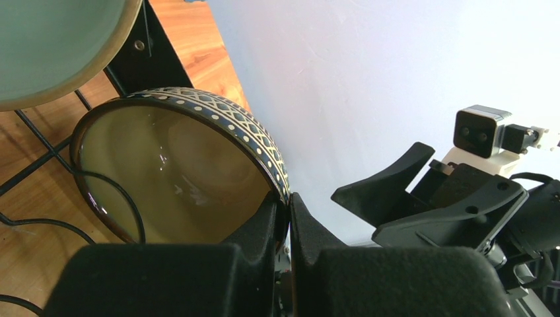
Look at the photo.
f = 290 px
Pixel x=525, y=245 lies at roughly 22 cm from the camera.
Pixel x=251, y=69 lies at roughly 57 cm from the camera.
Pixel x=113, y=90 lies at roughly 21 cm from the camera.
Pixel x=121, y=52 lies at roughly 17 cm from the camera.
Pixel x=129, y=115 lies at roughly 14 cm from the camera.
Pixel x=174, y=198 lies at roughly 17 cm from the camera.
